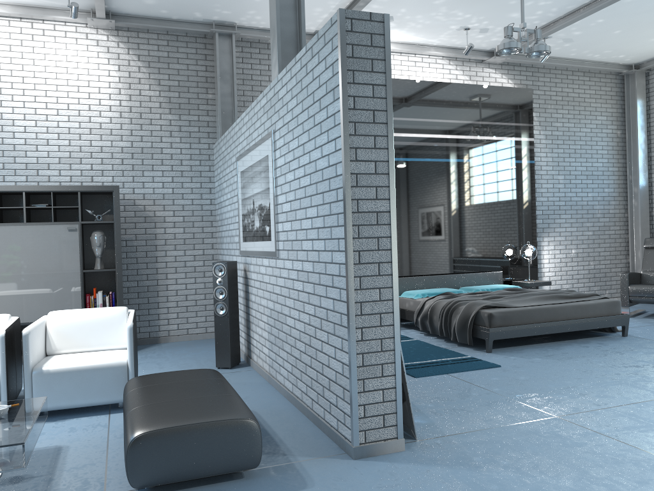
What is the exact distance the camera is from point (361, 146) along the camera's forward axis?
10.4ft

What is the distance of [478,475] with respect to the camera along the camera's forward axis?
9.48 feet

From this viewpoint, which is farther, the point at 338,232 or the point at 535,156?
the point at 535,156

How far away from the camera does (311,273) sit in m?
3.75

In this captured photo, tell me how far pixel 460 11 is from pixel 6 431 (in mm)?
6527

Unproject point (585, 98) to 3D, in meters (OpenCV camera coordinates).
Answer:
(4.32, -2.45, 9.48)

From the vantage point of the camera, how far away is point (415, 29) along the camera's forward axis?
759 cm

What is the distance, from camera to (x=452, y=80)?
860 cm

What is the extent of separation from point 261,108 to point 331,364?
2.45m

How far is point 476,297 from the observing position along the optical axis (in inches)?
267

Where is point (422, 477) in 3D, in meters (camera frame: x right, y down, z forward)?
(0.49, 1.18, 2.88)

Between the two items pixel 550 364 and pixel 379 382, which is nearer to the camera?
pixel 379 382

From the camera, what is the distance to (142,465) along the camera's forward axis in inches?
108

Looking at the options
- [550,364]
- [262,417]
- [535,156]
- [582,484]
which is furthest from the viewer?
[535,156]

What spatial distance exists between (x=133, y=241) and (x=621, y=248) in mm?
7947

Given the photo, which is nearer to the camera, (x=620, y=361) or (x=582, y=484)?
(x=582, y=484)

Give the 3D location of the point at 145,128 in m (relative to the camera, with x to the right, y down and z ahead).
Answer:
(-2.26, -1.46, 7.07)

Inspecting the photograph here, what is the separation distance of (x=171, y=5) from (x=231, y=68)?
1.02m

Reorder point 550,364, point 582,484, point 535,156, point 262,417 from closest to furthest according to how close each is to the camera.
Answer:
point 582,484
point 262,417
point 550,364
point 535,156

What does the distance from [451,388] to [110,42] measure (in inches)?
223

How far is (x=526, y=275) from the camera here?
8.88 metres

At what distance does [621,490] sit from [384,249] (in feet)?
5.40

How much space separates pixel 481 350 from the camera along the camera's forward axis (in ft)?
19.7
